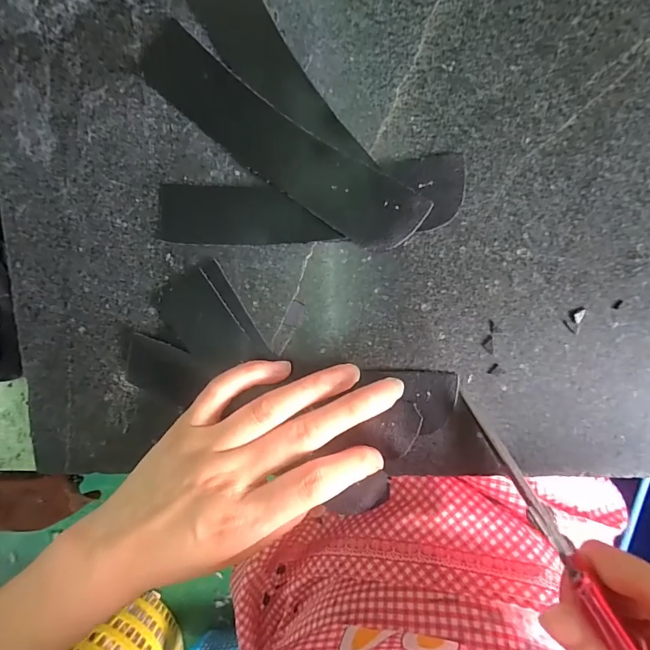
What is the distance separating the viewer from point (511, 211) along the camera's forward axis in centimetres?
20.3

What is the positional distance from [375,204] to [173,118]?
0.123 meters

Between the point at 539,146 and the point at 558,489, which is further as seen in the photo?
the point at 558,489

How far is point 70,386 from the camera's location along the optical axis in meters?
0.246

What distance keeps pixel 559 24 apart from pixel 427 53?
2.43 inches

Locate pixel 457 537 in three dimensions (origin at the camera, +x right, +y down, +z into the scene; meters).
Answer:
(0.097, 0.156, 0.293)

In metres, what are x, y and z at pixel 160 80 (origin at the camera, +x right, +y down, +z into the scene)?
(-0.090, -0.133, 0.218)

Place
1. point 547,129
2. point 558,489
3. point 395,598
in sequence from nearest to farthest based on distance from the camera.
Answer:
1. point 547,129
2. point 395,598
3. point 558,489

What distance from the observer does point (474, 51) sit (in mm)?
197

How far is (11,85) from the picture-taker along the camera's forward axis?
231mm

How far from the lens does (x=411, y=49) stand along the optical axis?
20.1 centimetres

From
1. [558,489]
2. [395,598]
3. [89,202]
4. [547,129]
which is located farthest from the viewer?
[558,489]

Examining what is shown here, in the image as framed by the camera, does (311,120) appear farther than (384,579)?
No

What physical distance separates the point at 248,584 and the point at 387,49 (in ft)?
1.299

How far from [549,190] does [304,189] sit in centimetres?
12.3

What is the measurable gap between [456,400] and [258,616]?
0.294 m

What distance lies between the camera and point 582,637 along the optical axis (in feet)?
0.536

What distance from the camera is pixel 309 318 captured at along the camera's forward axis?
0.734ft

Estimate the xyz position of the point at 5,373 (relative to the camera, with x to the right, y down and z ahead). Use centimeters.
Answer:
(-21.9, 3.3, 27.4)

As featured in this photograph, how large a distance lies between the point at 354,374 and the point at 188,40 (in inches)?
7.82

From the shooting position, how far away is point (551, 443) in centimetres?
21.3

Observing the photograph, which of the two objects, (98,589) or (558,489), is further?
(558,489)

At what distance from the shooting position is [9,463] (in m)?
0.286
